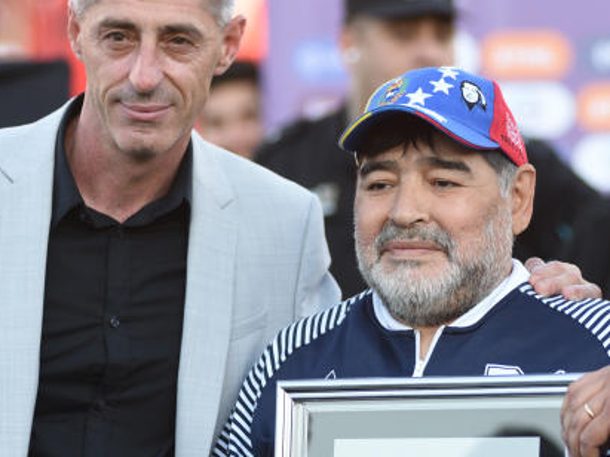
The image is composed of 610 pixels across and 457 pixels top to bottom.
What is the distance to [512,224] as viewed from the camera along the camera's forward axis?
3.29m

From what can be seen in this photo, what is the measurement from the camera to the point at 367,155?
3252 mm

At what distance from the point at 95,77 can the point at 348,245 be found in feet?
5.98

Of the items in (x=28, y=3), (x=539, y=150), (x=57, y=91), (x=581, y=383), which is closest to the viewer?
(x=581, y=383)

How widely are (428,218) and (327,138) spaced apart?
8.39 feet

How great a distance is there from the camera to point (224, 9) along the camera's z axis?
3.62m

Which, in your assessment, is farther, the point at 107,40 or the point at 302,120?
the point at 302,120

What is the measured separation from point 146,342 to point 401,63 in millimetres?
2549

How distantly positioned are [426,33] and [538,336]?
2.90 metres

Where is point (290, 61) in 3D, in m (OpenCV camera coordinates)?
(-0.06, -0.75, 7.06)

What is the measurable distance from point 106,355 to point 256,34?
616 cm

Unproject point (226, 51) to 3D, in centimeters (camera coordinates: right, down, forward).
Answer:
(-18, -42, 371)

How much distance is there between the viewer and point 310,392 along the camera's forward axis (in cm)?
295

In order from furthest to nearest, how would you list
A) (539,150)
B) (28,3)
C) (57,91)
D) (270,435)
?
(28,3), (539,150), (57,91), (270,435)

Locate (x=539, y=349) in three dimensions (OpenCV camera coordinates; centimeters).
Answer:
(46, 24, 303)

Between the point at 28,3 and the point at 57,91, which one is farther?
the point at 28,3

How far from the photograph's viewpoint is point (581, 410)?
2.61 metres

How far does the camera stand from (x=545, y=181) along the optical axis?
5607 millimetres

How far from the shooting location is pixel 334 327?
3.27 meters

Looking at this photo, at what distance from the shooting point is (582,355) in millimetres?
2991

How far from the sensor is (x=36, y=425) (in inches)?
134

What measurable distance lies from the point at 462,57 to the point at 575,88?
1.73 feet
